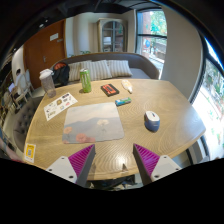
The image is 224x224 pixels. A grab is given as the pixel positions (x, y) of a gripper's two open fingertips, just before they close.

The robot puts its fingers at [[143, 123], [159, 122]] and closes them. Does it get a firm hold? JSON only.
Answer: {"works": true}

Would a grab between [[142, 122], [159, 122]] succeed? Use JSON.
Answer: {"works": true}

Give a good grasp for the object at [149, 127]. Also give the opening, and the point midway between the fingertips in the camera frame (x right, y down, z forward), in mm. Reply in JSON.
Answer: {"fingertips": [[143, 120], [160, 125]], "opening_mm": 84, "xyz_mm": [178, 51, 362]}

